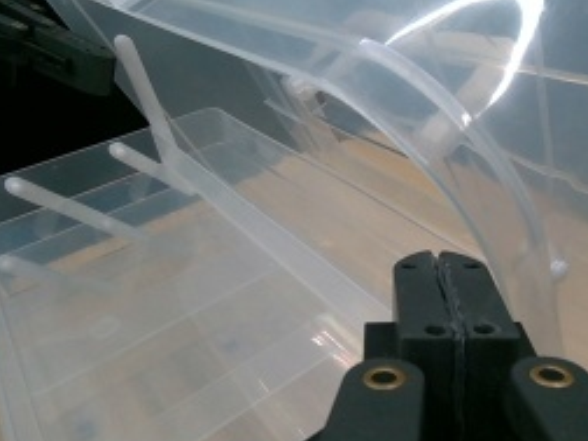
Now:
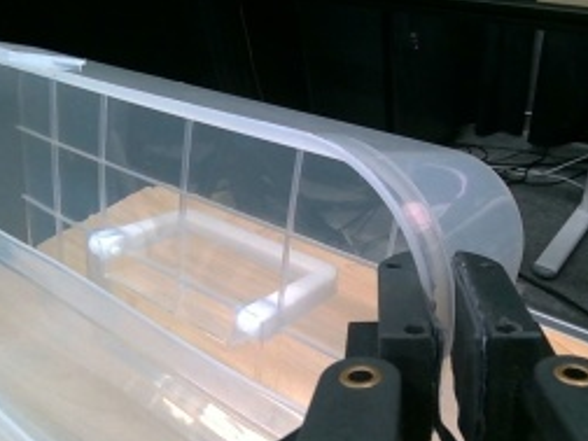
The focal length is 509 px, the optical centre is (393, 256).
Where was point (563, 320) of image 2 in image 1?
out of view
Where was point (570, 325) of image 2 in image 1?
out of view
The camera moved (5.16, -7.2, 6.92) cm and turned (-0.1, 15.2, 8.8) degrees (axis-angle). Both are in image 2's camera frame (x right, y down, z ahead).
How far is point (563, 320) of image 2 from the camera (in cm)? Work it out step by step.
Same point in image 1: out of view, so can't triangulate
Estimated depth ≈ 132.6 cm
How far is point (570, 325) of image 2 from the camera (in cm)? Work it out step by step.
Same point in image 1: out of view, so can't triangulate
Estimated depth ≈ 129.2 cm
